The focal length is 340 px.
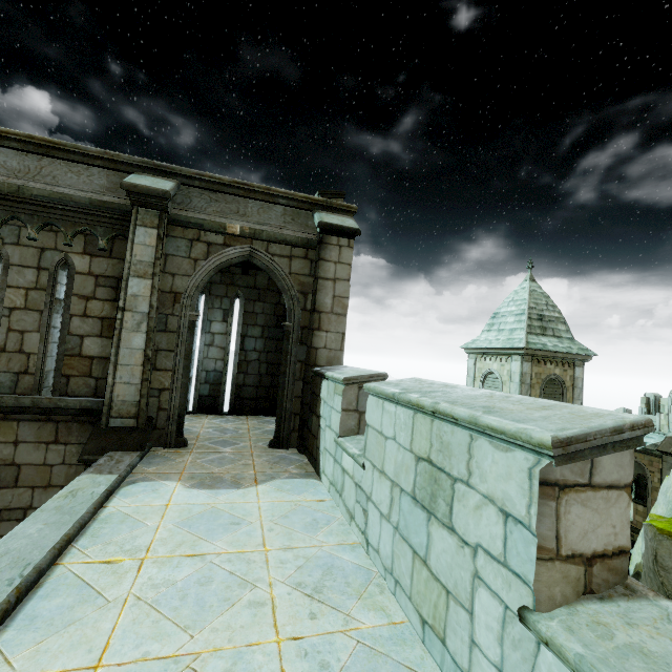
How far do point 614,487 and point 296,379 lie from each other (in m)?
5.63

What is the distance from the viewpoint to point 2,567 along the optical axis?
2.61 m

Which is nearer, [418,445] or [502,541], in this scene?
[502,541]

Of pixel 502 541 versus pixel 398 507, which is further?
pixel 398 507

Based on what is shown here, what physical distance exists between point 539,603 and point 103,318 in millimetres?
7111

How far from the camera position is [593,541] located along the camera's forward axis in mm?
1662

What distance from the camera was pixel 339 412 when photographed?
4691 millimetres

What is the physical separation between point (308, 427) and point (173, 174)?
5464 mm

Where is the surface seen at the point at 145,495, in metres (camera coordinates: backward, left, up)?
(-4.23, 2.40, -2.00)

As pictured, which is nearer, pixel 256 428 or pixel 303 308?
pixel 303 308

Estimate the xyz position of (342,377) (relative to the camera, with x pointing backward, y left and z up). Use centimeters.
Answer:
(-467, -9, -58)

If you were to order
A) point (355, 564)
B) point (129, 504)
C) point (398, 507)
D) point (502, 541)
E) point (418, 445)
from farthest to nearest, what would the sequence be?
point (129, 504)
point (355, 564)
point (398, 507)
point (418, 445)
point (502, 541)

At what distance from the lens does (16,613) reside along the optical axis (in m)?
2.30

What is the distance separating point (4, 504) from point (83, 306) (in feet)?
11.6

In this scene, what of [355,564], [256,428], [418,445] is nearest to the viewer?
[418,445]

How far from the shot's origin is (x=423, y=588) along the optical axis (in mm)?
2410

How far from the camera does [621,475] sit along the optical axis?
5.65 ft

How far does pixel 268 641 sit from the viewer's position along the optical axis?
2.26 metres

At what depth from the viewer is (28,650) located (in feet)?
6.72

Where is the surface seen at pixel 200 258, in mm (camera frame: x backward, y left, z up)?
(-6445, 2608, 1480)

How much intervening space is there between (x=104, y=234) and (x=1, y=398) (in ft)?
10.6

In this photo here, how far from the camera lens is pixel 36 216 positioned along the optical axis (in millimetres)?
5887

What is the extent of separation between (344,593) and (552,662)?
68.1 inches
